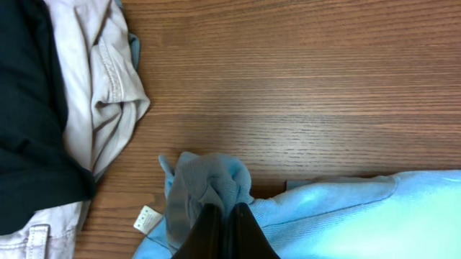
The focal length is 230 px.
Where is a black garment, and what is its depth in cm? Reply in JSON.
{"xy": [45, 182], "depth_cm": 15.6}
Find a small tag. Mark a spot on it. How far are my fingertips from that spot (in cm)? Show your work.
Where the fingertips would meet: at (229, 212), depth ≈ 9.5 cm
Small tag: at (149, 216), depth ≈ 25.4 cm
Forward = object depth − fingertip depth = 25.4 − 9.5 = 15.9 cm
Right of the fingertips ≈ -8.9 cm
Down from the fingertips ≈ 6.1 cm
Total distance = √(forward² + right² + down²) = √(15.9² + (-8.9)² + 6.1²) = 19.2 cm
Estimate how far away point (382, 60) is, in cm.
26.1
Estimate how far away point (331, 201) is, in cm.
22.4
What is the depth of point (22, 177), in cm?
15.2
